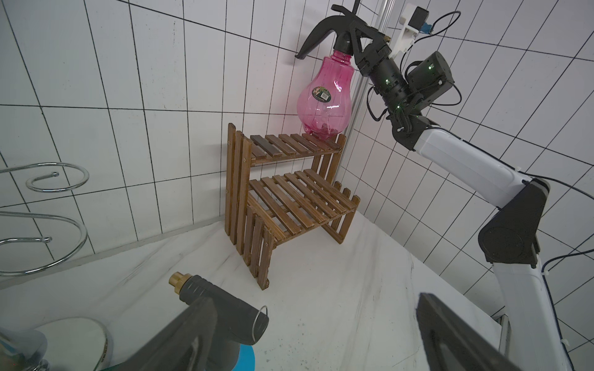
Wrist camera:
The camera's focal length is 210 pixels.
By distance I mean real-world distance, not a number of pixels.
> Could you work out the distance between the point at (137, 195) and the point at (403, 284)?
70.6 centimetres.
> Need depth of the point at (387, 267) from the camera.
62.8 centimetres.
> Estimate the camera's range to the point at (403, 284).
59.1 centimetres.
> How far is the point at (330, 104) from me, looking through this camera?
49.9 centimetres.
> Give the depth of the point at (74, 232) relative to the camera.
41.2 centimetres.
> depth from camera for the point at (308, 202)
52.9 centimetres.
